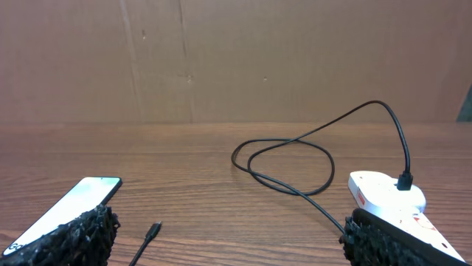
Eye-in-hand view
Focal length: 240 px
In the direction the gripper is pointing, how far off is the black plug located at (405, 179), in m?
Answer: About 0.167 m.
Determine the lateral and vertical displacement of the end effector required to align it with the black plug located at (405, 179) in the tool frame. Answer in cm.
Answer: Move the gripper 20.7 cm right and 10.0 cm down.
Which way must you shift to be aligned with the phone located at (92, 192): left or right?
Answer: The answer is left.
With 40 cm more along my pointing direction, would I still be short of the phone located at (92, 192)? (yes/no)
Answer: no
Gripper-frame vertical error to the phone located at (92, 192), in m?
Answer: In the gripper's own frame, the vertical correction needed to align with the phone located at (92, 192) is 0.179 m down.
